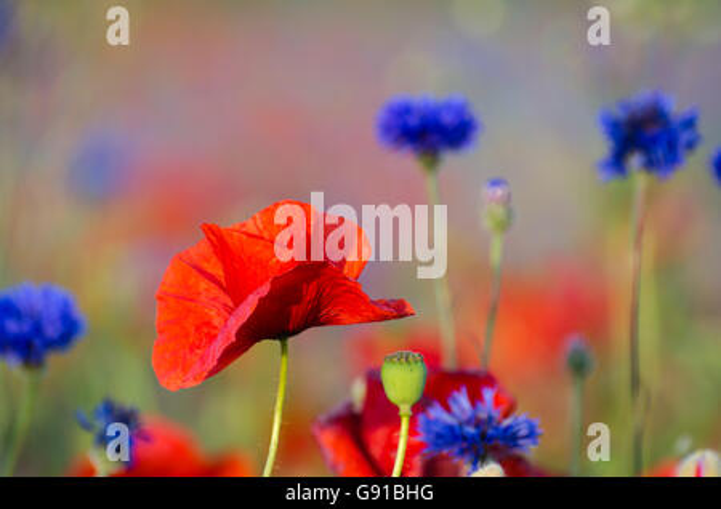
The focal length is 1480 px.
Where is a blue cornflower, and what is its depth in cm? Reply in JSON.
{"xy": [475, 429], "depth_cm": 40.8}
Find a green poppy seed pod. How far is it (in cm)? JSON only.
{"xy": [404, 380], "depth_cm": 38.5}
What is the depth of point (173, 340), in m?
0.390
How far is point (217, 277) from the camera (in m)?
0.397
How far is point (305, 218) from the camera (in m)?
0.385
